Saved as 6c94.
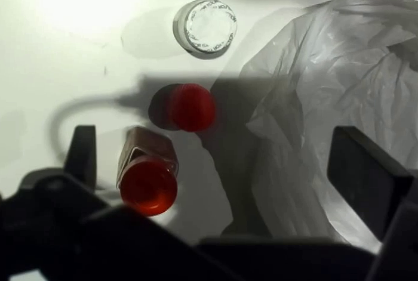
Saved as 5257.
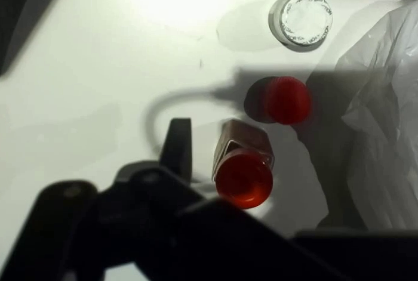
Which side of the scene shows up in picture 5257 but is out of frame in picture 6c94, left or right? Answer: left
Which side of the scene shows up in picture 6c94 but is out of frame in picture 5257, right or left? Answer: right
